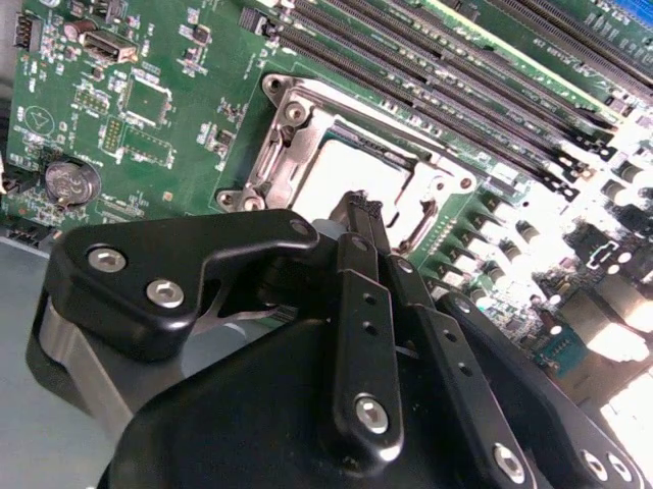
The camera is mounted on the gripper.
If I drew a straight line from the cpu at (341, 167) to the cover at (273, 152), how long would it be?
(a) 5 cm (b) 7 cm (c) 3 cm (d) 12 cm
(c) 3 cm
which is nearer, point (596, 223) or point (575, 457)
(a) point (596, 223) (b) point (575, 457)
(b) point (575, 457)
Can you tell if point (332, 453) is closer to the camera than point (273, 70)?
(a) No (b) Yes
(b) Yes
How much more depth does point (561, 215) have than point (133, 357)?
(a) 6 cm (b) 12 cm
(b) 12 cm
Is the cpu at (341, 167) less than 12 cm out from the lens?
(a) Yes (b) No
(b) No
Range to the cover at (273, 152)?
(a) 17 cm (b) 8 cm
(a) 17 cm
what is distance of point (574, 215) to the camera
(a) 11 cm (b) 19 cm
(b) 19 cm
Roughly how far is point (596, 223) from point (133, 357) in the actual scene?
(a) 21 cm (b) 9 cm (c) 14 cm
(a) 21 cm
